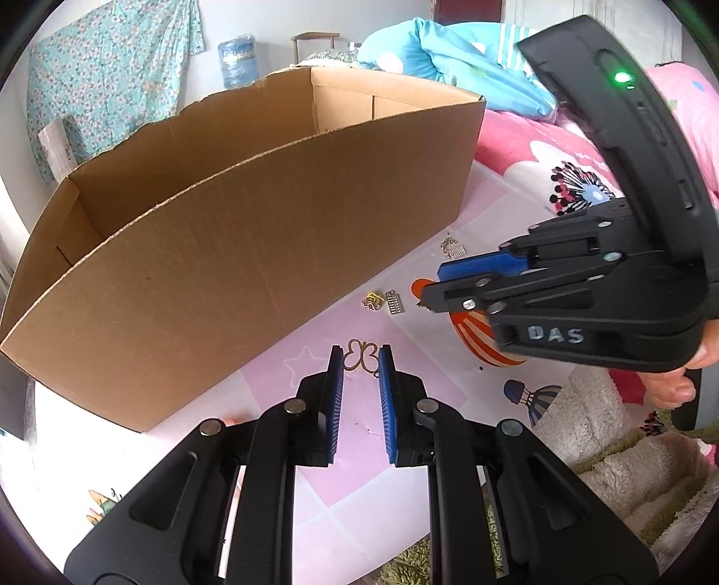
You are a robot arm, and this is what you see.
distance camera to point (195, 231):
8.0 cm
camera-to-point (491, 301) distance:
10.5 cm
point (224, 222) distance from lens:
8.6 cm
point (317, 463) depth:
6.8 cm
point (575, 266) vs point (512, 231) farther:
point (512, 231)
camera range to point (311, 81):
25.7 cm
